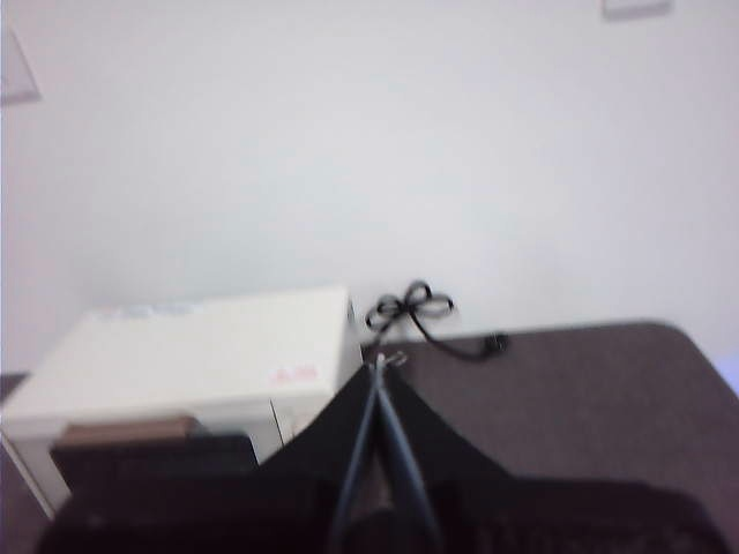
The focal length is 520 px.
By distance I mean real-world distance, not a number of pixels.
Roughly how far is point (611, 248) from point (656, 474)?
35.5cm

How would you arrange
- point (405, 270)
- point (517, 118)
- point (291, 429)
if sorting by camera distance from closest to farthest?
point (291, 429), point (517, 118), point (405, 270)

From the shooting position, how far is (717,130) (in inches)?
29.26

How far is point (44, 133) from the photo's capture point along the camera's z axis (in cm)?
77.1

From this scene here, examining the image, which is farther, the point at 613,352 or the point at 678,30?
the point at 613,352

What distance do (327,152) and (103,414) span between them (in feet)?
1.486

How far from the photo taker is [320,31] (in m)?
0.696

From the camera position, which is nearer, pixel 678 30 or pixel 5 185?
pixel 678 30

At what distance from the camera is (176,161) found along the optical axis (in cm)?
78.5

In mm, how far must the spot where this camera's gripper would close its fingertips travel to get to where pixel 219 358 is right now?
487

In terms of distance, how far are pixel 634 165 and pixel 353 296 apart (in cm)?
47.7

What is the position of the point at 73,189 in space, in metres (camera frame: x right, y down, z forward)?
(-0.473, -0.133, 0.811)

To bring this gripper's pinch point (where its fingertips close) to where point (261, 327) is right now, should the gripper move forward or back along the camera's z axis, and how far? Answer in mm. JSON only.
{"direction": "forward", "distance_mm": 496}

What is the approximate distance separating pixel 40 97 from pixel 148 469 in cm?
55.0

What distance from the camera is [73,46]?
28.12 inches

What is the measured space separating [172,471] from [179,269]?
389mm

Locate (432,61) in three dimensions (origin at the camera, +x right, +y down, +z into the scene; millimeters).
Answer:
(73, -291, 709)

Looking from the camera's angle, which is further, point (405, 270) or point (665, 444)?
point (405, 270)

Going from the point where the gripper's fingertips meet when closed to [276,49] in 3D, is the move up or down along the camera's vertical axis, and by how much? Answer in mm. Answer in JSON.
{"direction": "up", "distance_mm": 337}

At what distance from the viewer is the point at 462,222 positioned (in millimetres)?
818

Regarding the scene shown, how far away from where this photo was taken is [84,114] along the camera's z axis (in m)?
0.757

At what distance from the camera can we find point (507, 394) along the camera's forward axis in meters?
0.769

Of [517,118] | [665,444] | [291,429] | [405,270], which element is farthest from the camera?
[405,270]

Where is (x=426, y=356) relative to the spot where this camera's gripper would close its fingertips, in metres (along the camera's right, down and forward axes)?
(0.079, 0.106, 0.748)

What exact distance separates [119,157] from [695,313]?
96.2 centimetres

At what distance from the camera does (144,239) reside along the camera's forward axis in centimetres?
84.6

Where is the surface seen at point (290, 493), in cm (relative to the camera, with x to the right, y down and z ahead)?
(-0.9, 2.3, 5.5)
